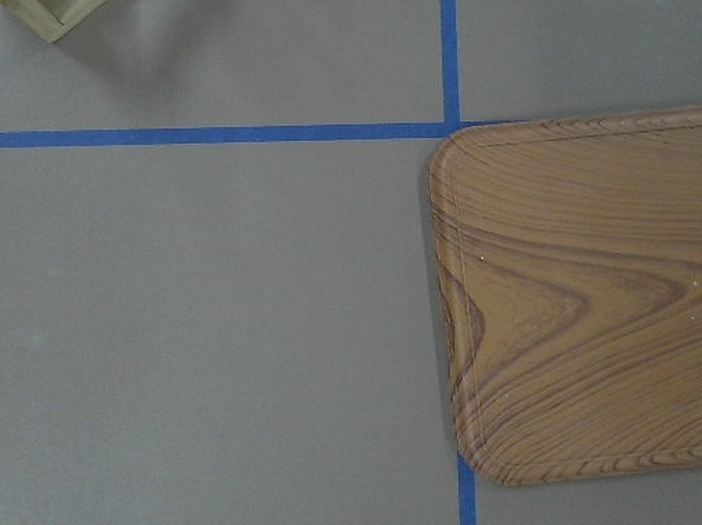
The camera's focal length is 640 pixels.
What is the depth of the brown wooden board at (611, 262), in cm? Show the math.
True span ~ 21.3 cm
Edges: (598, 117), (631, 471)
Span in pixels = sqrt((631 - 598)**2 + (471 - 117)**2) = 356 px
Distance from the camera = focal length * true span / span in pixels = 640 * 21.3 / 356 = 38.3 cm
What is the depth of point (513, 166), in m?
0.393
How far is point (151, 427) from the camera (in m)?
0.390
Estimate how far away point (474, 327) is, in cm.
38.4
